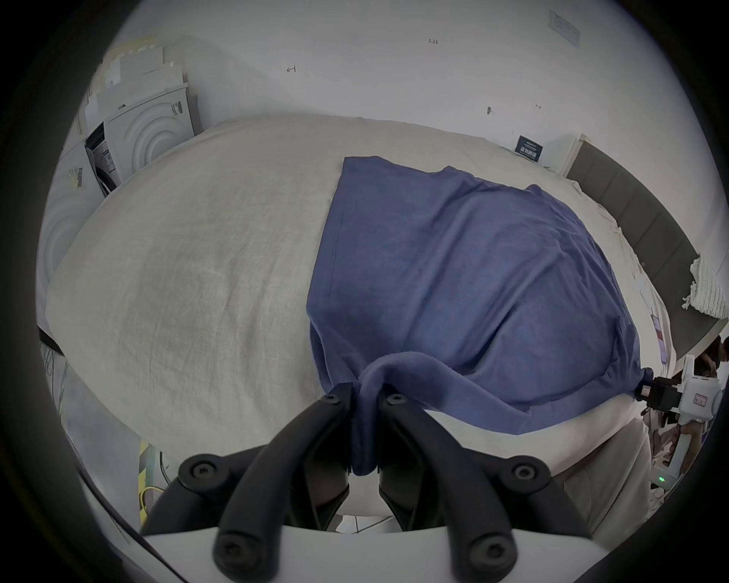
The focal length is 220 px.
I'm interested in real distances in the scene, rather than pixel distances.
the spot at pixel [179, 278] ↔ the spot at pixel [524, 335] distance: 39.5 centimeters
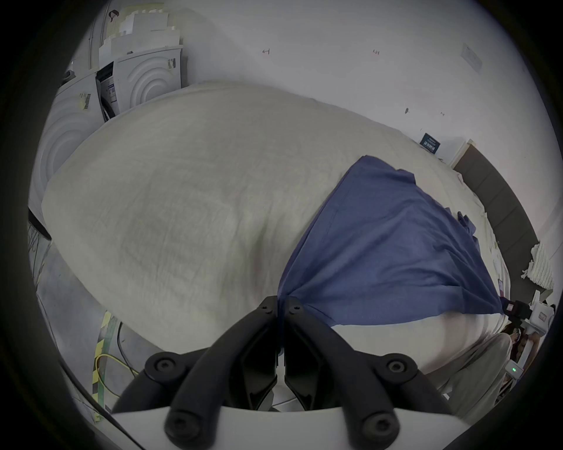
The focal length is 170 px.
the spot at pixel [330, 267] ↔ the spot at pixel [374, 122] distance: 101.4 centimeters
